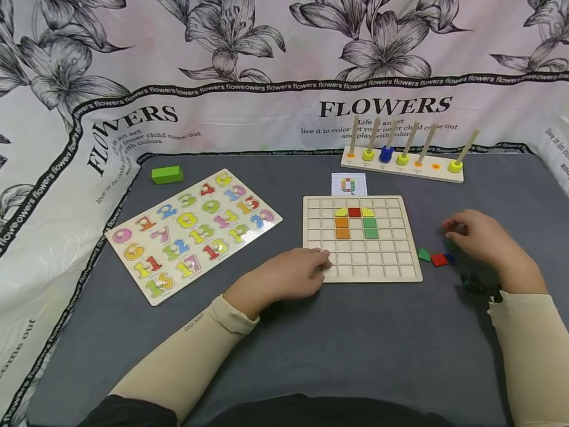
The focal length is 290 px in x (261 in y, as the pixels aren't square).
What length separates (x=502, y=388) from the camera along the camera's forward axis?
15.68 inches

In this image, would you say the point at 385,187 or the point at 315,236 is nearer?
the point at 315,236

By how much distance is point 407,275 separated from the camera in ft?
1.714

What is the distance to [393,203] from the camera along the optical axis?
622 millimetres

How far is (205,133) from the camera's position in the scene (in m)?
0.718

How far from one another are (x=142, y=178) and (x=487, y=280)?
2.522 ft

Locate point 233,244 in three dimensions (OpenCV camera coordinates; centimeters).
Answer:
(-10.2, 6.9, 59.4)

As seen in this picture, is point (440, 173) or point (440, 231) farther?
point (440, 173)

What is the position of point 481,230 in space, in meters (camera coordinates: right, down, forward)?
(0.336, 0.031, 0.462)

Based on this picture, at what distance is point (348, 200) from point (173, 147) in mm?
467

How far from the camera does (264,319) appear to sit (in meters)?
0.503

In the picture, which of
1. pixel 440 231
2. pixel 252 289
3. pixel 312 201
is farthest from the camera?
pixel 312 201

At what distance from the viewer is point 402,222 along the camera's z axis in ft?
1.929

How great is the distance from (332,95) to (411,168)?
264 millimetres

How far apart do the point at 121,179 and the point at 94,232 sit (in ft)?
0.458

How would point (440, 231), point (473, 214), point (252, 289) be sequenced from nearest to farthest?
point (252, 289) < point (473, 214) < point (440, 231)

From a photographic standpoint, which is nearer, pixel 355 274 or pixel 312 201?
pixel 355 274

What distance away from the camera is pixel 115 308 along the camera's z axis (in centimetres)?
53.7

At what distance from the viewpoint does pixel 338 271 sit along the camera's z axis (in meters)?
0.540

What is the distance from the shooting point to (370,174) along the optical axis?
67.3 cm

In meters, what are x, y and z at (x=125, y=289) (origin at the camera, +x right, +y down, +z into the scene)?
(-0.289, 0.154, 0.554)

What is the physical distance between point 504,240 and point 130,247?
0.688 meters

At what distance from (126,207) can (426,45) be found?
732 mm
